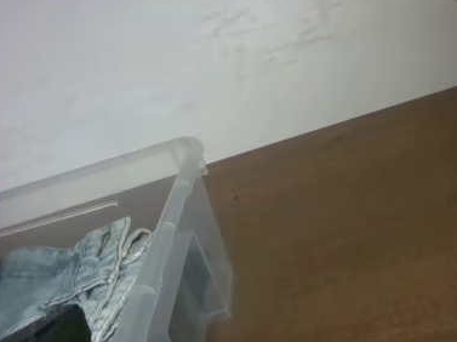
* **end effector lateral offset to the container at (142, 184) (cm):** left: 12
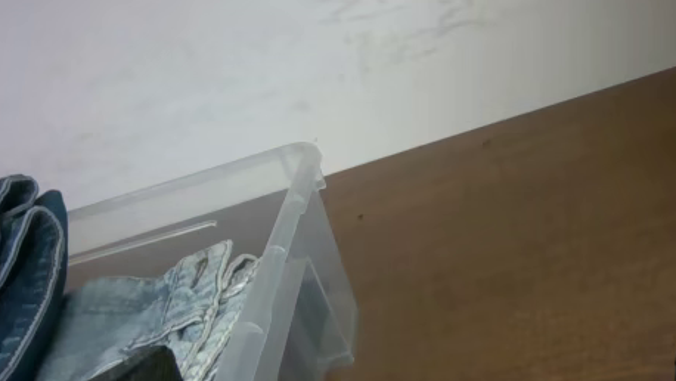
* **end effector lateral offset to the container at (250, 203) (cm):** left: 12
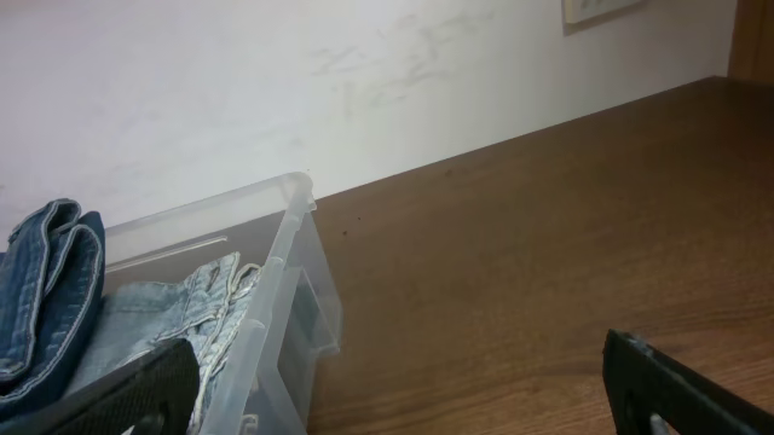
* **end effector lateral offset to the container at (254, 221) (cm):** left: 12
